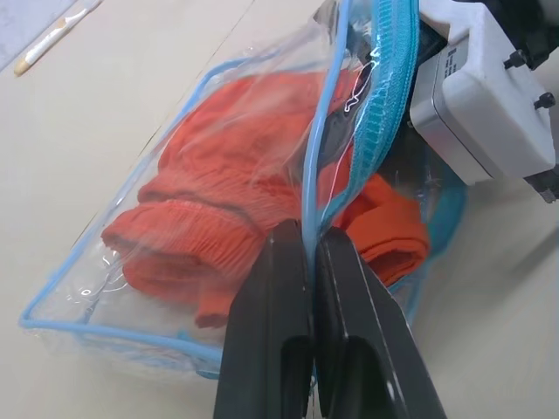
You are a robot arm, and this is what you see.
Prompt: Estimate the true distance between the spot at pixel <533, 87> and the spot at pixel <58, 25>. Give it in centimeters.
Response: It comes to 66.5 centimeters.

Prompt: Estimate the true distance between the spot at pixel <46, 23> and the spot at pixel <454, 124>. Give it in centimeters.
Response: It comes to 66.1 centimeters.

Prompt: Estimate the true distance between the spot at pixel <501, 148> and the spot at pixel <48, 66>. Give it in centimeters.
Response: It comes to 63.8 centimeters.

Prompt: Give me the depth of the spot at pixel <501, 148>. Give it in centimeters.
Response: I'd say 10.5 centimeters.

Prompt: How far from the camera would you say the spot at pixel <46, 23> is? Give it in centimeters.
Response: Roughly 53.6 centimeters.

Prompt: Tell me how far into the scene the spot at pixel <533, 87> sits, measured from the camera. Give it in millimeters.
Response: The spot at pixel <533, 87> sits about 118 millimeters away.

